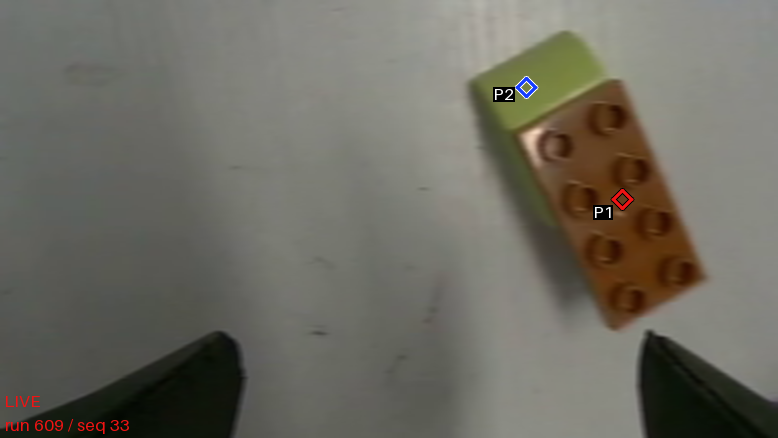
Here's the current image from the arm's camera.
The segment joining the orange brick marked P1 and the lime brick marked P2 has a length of 4 cm.
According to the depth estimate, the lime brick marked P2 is 21 cm from the camera.
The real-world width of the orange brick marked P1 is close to 3 cm.
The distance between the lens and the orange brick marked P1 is 21 cm.
